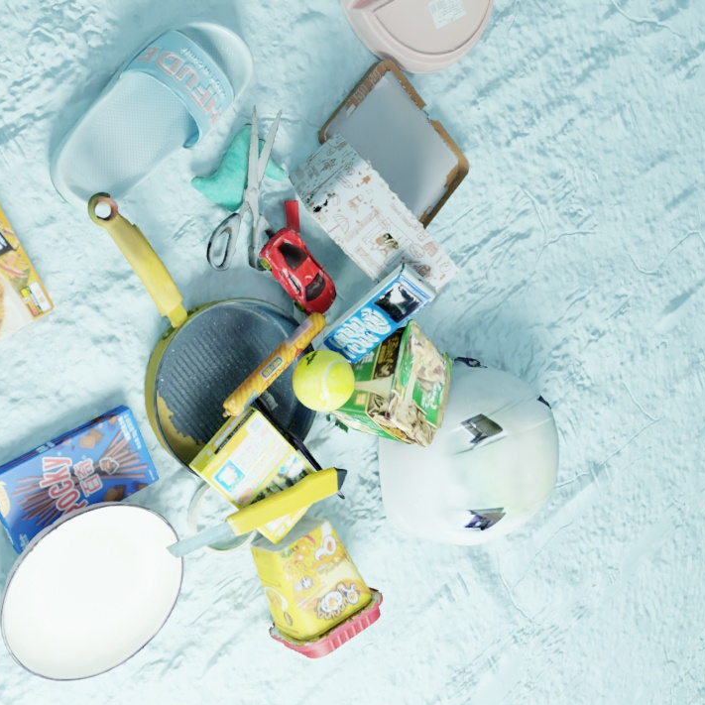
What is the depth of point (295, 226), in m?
0.994
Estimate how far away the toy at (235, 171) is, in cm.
95.1
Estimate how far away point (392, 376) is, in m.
0.955
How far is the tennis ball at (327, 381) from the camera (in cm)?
95.4
